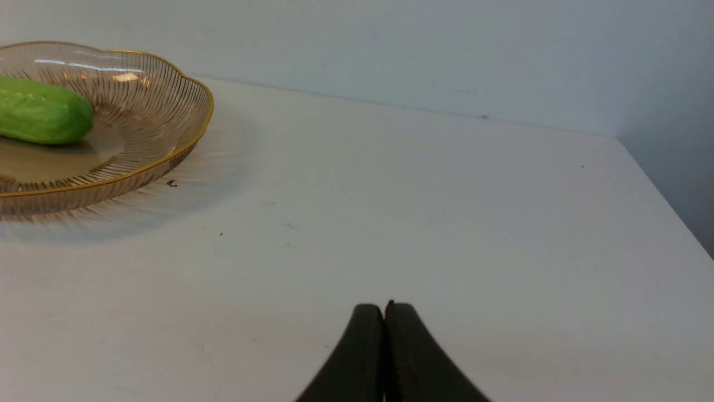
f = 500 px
From the camera, how far is the point at (128, 169)?
40.4 centimeters

From the camera, how far is the point at (330, 115)?
53.5 centimeters

From the camera, how far is the point at (218, 178)?
41.3 centimeters

From the camera, how far is the plate seen at (167, 111)?
47.1 centimeters

From the camera, how far is the point at (249, 343)?
28.7 centimeters

